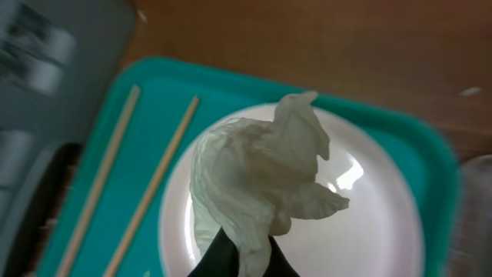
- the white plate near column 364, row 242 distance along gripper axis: 6.2 centimeters
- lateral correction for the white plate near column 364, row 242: right
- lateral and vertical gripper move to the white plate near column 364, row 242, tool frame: right: 8.8 centimeters, down: 7.4 centimeters
